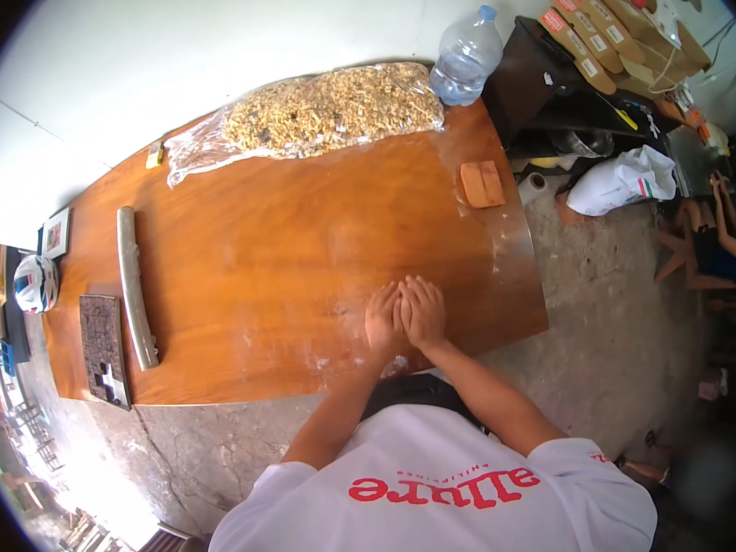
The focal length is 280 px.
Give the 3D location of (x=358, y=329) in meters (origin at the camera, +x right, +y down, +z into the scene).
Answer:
(-0.023, 0.132, 0.694)

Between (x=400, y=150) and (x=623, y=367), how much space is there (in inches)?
86.29

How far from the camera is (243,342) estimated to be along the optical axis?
687 millimetres

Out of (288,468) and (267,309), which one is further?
(267,309)

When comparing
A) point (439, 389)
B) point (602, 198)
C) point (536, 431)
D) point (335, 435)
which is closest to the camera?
point (536, 431)

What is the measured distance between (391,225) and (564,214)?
140.6cm

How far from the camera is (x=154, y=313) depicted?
0.700 m

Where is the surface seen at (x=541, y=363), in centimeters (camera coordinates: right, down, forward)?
(103.2, 53.2, 140.8)

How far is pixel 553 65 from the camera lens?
1.575ft

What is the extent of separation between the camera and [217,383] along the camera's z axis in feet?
2.204

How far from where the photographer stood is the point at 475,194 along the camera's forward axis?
697 millimetres

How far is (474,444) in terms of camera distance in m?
0.288

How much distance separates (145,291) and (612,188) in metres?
2.117

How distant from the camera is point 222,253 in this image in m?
0.715

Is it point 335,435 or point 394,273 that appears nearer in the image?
point 335,435

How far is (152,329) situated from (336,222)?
0.679m

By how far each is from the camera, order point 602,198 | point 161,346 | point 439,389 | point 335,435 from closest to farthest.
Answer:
point 335,435
point 439,389
point 161,346
point 602,198

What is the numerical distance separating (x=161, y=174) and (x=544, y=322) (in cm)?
127.8

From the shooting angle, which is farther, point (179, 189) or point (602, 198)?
point (602, 198)

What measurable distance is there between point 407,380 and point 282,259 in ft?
1.396

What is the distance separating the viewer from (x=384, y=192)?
0.718 meters

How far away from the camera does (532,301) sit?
691 mm

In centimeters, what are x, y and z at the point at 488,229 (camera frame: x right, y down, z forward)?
(32.3, -12.5, 70.5)
